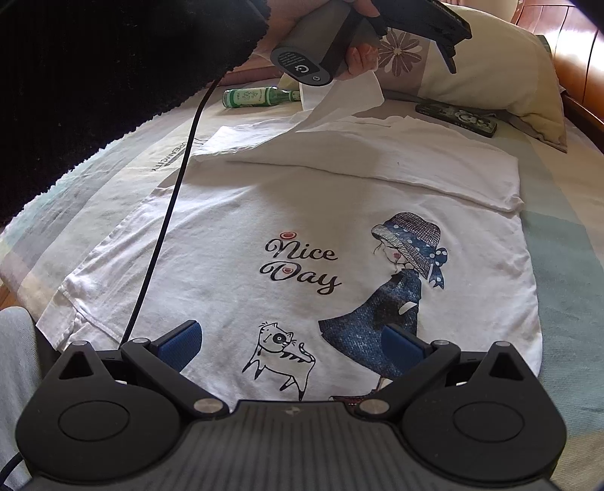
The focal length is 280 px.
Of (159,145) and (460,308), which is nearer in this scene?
(460,308)

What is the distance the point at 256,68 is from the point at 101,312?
35.57 inches

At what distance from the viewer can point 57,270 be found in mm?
294

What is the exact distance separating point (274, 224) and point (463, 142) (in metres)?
0.319

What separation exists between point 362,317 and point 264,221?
0.137 meters

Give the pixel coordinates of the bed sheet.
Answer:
(566,264)

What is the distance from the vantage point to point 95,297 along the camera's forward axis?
9.59 inches

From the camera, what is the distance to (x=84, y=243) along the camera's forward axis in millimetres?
323

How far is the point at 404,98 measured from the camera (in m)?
0.494

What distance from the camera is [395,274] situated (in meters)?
0.210

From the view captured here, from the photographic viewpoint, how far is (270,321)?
0.198 metres

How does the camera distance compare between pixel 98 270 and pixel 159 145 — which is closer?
pixel 98 270

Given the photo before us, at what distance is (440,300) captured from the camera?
0.187 meters

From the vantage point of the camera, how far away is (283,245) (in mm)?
249

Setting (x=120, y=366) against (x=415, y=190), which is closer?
(x=120, y=366)

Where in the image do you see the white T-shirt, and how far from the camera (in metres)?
(302, 212), 0.274 metres

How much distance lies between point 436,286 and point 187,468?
0.204m

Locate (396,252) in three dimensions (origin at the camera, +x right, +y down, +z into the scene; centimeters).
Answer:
(8.6, -0.6, 22.3)

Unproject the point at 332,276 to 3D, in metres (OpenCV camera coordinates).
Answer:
(0.031, 0.013, 0.218)
